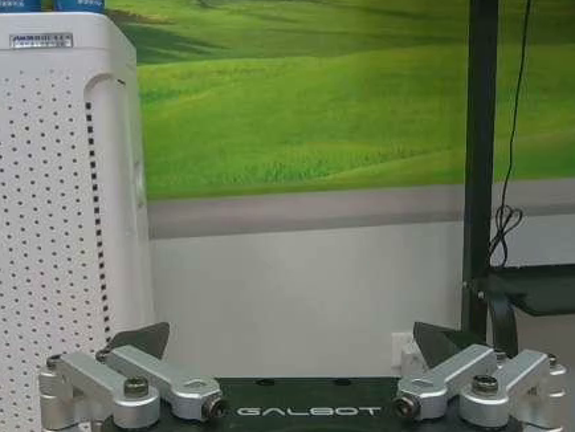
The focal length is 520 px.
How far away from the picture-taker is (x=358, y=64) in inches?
44.03

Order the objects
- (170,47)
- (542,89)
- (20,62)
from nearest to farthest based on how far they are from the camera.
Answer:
(20,62) → (170,47) → (542,89)

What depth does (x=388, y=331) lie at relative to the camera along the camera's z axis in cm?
123.4

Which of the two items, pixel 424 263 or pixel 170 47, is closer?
pixel 170 47

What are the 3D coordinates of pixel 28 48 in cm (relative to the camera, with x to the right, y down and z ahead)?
(-29.7, -19.2, 58.3)

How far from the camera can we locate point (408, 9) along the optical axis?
1.113 meters

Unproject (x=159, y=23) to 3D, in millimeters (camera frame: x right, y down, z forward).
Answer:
(-261, -393, 1049)

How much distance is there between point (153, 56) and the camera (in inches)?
41.65

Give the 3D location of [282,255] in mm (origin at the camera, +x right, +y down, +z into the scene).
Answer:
(-11, 87, 1167)

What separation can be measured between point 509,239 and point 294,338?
55.2 centimetres

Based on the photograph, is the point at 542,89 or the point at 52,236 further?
the point at 542,89

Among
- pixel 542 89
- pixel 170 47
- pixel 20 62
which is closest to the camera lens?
pixel 20 62

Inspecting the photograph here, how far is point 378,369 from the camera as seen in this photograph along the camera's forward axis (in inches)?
49.00

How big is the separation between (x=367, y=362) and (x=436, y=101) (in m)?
0.617

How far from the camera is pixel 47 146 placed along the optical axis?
0.604 metres

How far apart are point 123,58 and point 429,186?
28.93 inches

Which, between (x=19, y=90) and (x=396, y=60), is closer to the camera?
(x=19, y=90)

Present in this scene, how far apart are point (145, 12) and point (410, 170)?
0.654 metres

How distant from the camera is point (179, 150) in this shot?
109.7 cm

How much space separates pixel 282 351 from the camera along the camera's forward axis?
120.7 cm

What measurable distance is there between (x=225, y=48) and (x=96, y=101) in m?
0.519

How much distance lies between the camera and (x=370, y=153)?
3.788 ft

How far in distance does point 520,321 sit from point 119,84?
3.507ft
